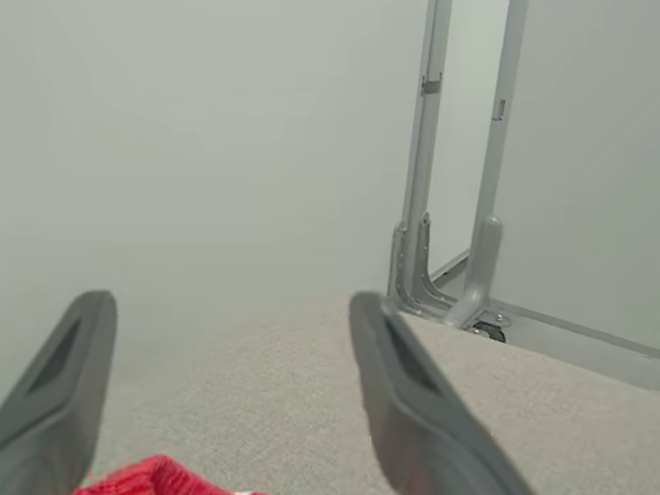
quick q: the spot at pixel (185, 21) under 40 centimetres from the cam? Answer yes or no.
No.
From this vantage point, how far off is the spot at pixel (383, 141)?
103.8 centimetres.
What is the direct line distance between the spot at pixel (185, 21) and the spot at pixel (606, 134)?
58.5 centimetres.
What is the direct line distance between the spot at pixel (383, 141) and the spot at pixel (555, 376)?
65.7 centimetres.
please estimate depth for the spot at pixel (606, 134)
88.5 centimetres.
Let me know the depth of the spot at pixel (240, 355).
42.7 centimetres.
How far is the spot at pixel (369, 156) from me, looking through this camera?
103.3 centimetres.
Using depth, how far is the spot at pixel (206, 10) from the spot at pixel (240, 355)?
43.1 centimetres.
